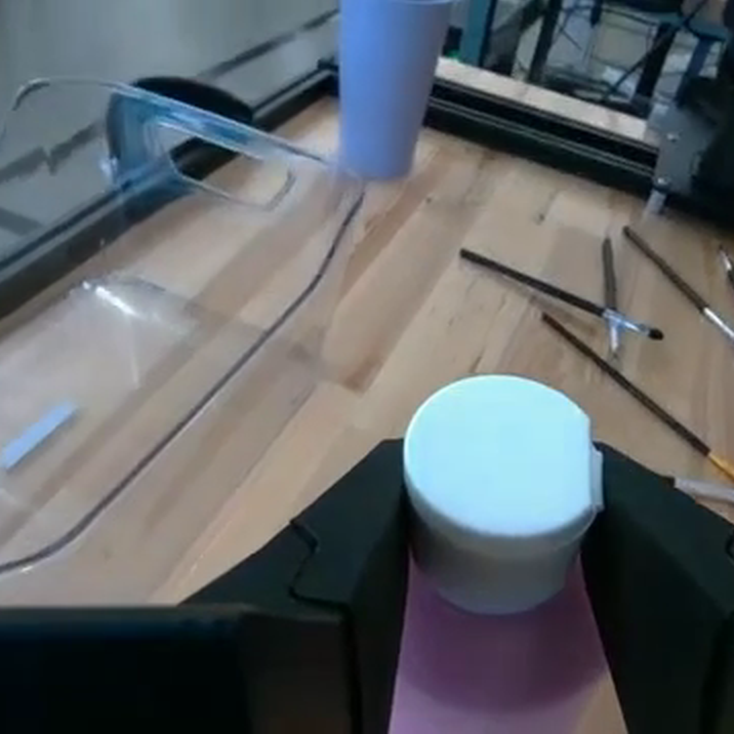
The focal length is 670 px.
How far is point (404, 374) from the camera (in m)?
0.361
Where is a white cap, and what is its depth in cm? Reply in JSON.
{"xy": [503, 460], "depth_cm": 8.5}
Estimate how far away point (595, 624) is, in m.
0.096
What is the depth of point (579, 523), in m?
0.080
